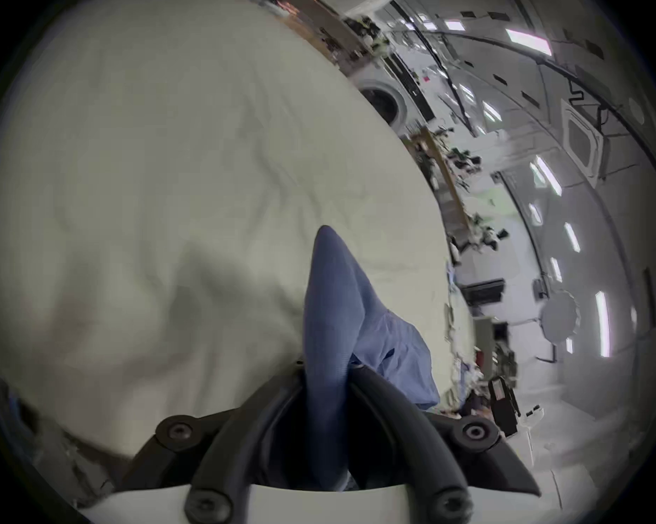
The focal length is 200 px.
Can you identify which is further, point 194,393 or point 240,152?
point 240,152

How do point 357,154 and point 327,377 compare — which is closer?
point 327,377

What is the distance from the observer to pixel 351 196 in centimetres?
32.3

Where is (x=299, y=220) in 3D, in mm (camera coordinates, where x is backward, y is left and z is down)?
(-220, 32, -46)

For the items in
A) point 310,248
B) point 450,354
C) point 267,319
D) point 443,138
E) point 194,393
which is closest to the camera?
point 194,393

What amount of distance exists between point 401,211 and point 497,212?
517.8cm

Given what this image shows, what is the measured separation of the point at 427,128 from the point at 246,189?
5.121 feet

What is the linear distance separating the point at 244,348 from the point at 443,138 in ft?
23.889

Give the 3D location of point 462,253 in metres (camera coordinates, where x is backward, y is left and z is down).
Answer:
(-3.769, -2.940, -0.197)

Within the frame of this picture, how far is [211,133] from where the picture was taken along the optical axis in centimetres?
15.2

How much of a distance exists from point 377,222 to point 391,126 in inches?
51.05

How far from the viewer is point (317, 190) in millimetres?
258

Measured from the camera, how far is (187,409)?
95 millimetres

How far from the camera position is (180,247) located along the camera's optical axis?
12.2cm

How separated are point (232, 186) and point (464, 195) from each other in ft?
19.601

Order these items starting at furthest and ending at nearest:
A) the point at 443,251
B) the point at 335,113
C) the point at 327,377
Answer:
the point at 443,251 → the point at 335,113 → the point at 327,377

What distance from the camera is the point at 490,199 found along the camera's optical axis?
3941 millimetres

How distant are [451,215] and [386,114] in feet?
14.090

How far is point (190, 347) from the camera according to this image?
0.370 feet

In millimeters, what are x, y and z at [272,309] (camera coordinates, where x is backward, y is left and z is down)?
(-172, 49, 43)

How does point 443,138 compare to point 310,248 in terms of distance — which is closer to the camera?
point 310,248

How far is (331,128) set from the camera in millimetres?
345

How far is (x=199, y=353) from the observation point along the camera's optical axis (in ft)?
0.381
